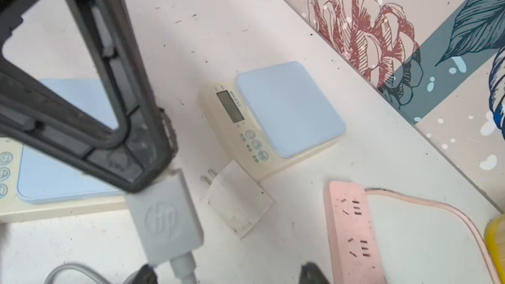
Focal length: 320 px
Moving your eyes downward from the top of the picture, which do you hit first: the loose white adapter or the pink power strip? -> the loose white adapter
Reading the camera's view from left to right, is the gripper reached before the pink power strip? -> yes
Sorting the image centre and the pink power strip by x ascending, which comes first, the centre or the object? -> the centre
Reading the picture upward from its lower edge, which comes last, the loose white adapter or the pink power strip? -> the loose white adapter
